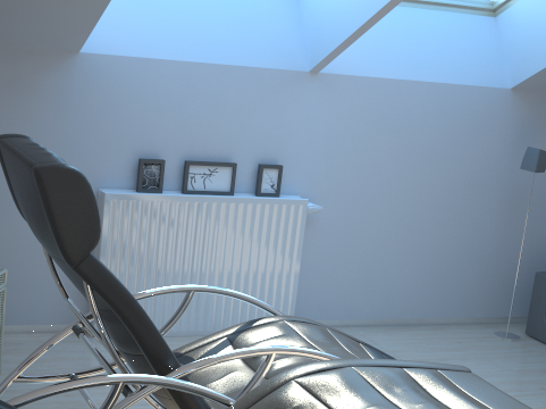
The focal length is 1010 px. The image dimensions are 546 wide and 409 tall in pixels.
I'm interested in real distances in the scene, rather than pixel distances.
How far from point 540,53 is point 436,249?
131 centimetres

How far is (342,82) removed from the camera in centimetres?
582

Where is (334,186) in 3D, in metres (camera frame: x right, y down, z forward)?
(0.35, -0.10, 5.93)

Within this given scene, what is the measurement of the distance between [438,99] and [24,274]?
2.65 metres

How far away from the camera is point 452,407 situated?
3.00 m

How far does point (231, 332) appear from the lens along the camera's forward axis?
4080 mm

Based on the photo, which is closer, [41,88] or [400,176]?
[41,88]

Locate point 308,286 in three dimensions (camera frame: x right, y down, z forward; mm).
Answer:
(206, 489, 5993)

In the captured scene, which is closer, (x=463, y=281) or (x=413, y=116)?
(x=413, y=116)

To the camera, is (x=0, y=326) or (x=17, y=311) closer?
(x=0, y=326)

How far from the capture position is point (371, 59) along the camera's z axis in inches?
234

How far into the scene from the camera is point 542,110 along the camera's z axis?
6.46m

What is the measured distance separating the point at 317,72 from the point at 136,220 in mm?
1343

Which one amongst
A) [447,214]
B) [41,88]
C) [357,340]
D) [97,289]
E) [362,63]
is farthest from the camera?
[447,214]

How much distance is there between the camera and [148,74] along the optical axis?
531cm

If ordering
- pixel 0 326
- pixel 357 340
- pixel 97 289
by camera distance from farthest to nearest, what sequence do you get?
pixel 0 326 > pixel 357 340 > pixel 97 289

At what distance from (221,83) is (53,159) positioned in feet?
8.17

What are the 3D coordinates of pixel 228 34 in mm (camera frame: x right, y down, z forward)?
(-246, -932, 5565)

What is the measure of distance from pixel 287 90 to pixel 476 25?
1439 millimetres

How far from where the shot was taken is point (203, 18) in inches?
218

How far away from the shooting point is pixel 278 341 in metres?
3.99

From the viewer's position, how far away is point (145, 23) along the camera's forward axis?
5.36 metres

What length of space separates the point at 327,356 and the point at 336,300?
104 inches
